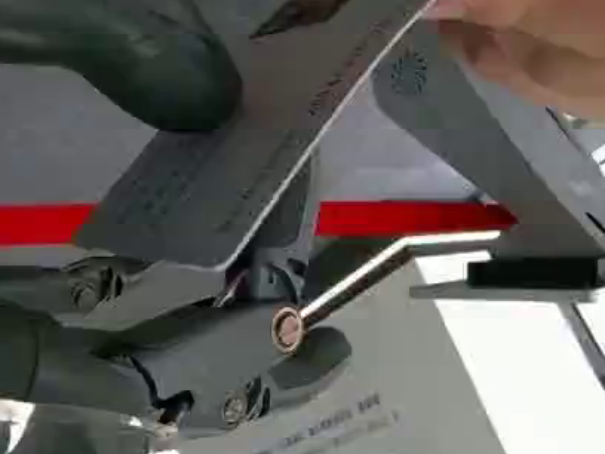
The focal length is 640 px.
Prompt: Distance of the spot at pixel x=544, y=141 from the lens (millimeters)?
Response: Around 1169 millimeters.

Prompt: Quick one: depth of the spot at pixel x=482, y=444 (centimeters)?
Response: I'd say 286.7 centimeters.

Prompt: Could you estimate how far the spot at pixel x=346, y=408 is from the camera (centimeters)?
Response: The depth is 344.1 centimeters.

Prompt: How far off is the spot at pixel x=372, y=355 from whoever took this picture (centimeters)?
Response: That's 331.9 centimeters.

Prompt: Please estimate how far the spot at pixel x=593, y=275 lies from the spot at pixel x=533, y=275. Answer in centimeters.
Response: They're about 9.3 centimeters apart.

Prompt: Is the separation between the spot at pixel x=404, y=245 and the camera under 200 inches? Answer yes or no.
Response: Yes.

